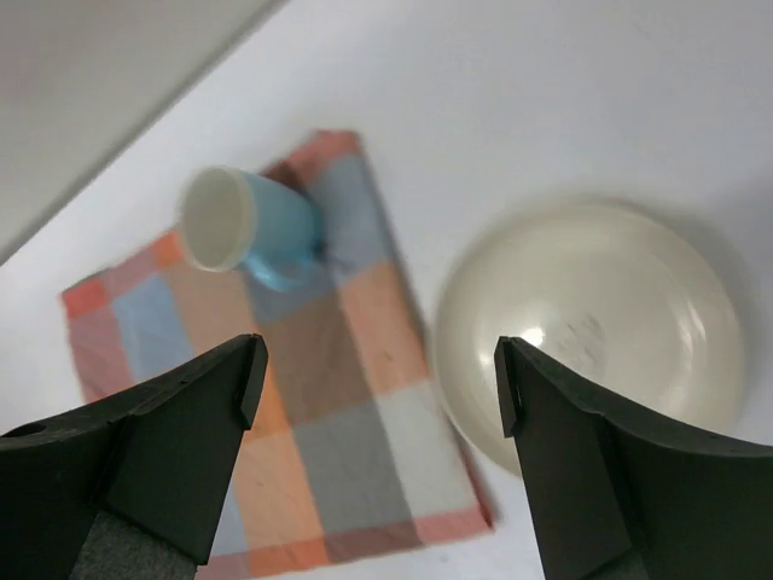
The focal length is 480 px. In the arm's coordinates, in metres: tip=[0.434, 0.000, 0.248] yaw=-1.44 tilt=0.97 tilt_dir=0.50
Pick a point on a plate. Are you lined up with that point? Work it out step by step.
Plate: pixel (594, 283)
Where the gripper would land if lowered vertically: (536, 315)
Offset right in the picture ≈ 0.039 m
Offset up in the picture ≈ 0.023 m
Picture right, in the arm's axes = (cos(yaw), sin(yaw)) = (cos(-1.44), sin(-1.44)) = (0.130, -0.991)
Picture up, in the arm's axes = (-sin(yaw), cos(yaw)) = (0.991, 0.130)
Move = offset right * picture right + offset up * picture up = 0.039 * (0.130, -0.991) + 0.023 * (0.991, 0.130) = (0.028, -0.036) m
New position = tip + move = (0.434, 0.000) + (0.028, -0.036) = (0.462, -0.036) m
Length of the move = sqrt(0.028^2 + (-0.036)^2) = 0.046 m
Lined up (within 0.02 m)? 0.046 >= 0.02, so no
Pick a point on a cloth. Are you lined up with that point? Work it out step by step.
Cloth: pixel (350, 471)
Where the gripper would land if lowered vertically: (536, 315)
Offset right in the picture ≈ -0.162 m
Offset up in the picture ≈ -0.142 m
Picture right, in the arm's axes = (cos(yaw), sin(yaw)) = (cos(-1.44), sin(-1.44)) = (0.130, -0.991)
Picture up, in the arm's axes = (-sin(yaw), cos(yaw)) = (0.991, 0.130)
Move = offset right * picture right + offset up * picture up = -0.162 * (0.130, -0.991) + (-0.142) * (0.991, 0.130) = (-0.162, 0.142) m
New position = tip + move = (0.434, 0.000) + (-0.162, 0.142) = (0.272, 0.142) m
Length of the move = sqrt((-0.162)^2 + 0.142^2) = 0.215 m
Lined up (within 0.02 m)? 0.215 >= 0.02, so no
